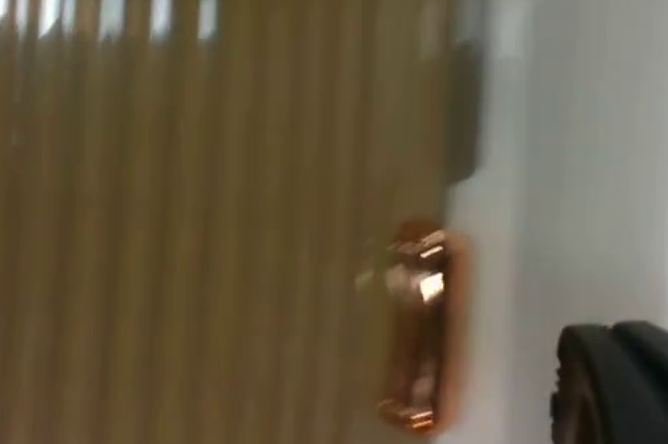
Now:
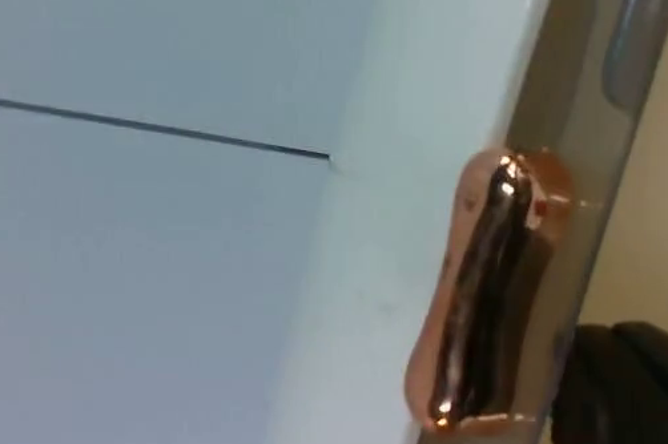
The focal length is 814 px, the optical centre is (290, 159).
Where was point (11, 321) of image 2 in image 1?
out of view
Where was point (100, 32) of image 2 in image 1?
out of view
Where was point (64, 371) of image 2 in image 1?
out of view
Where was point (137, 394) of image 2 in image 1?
out of view
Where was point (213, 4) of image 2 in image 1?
out of view
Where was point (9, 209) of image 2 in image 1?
out of view
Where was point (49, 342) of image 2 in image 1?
out of view
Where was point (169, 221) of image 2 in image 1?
out of view
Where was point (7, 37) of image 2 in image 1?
out of view
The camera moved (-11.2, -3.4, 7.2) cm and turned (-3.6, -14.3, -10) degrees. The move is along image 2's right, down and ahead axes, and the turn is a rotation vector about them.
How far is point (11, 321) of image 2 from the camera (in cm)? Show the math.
Same point in image 1: out of view, so can't triangulate
Depth: about 34.5 cm
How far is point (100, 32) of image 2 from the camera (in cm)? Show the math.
Same point in image 1: out of view, so can't triangulate
Depth: about 32.9 cm
